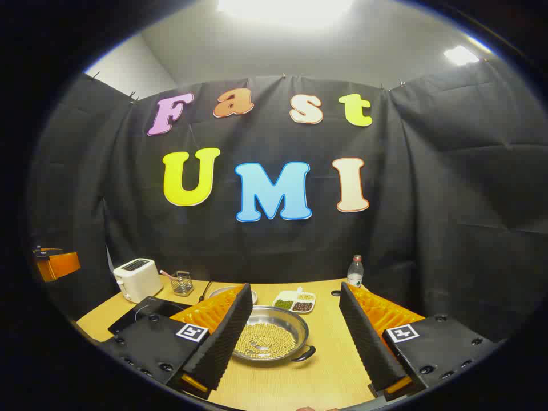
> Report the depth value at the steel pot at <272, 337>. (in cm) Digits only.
40.6
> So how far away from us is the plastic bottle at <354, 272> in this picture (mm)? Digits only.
596
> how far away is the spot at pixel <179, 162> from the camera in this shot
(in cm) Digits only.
84.5
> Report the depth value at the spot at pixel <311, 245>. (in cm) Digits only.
85.3
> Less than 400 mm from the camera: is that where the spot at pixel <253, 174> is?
no
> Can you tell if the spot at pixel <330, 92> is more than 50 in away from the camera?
no
